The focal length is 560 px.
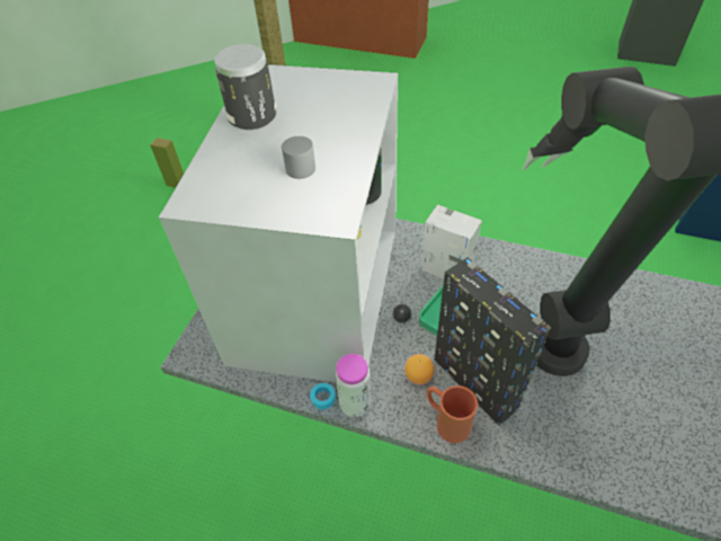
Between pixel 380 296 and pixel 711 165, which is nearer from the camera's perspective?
pixel 711 165

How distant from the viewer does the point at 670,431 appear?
3.495 feet

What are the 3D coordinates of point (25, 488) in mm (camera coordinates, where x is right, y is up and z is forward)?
(-1023, -665, 1704)

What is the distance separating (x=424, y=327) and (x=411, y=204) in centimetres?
128.0

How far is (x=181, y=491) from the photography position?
1.680m

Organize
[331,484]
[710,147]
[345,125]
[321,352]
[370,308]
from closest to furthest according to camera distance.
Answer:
1. [710,147]
2. [345,125]
3. [321,352]
4. [370,308]
5. [331,484]

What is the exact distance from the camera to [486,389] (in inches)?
41.33

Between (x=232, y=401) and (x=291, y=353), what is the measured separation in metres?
0.864

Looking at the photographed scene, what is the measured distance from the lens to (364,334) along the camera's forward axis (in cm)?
122.0

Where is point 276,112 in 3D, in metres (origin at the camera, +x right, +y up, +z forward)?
(-0.151, 0.285, 1.006)

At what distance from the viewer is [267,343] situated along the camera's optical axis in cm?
108.6

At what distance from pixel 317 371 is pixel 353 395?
13.1 centimetres

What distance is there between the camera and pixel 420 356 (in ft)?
3.706

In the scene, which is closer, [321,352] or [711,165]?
[711,165]

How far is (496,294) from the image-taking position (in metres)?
0.923

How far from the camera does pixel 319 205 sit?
0.857 meters

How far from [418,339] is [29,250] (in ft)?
6.254
